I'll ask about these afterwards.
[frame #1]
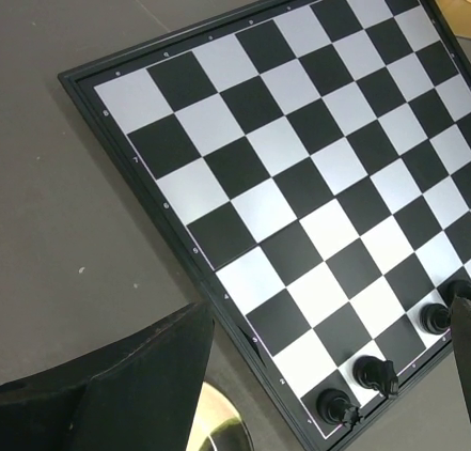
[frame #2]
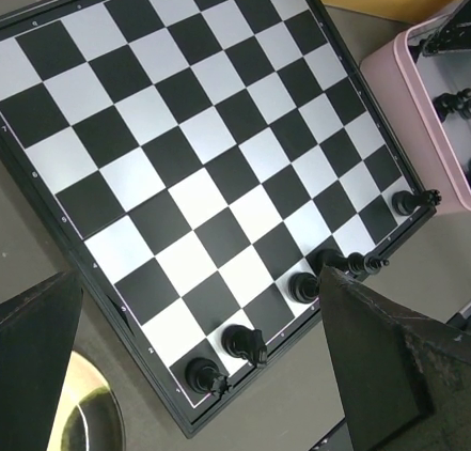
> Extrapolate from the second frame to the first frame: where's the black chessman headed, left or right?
right
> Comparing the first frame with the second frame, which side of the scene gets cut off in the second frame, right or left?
left
